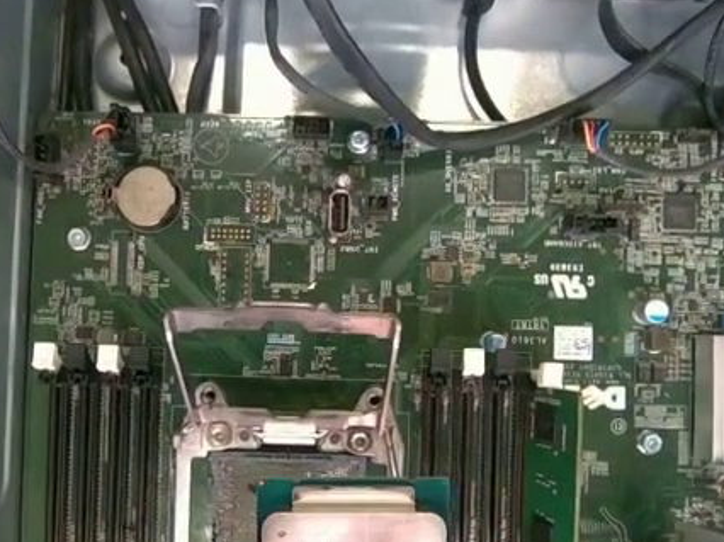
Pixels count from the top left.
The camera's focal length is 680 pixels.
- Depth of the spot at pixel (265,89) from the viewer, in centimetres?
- The depth is 24.9 cm.
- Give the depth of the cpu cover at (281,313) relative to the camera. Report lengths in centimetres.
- Roughly 22.2 cm from the viewpoint.
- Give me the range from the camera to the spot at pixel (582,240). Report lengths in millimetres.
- The depth is 234 mm.
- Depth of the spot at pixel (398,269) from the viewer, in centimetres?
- It's roughly 23.0 cm from the lens.
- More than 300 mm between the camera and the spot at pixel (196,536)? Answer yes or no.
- No.
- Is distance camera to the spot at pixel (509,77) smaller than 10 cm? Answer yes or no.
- No.
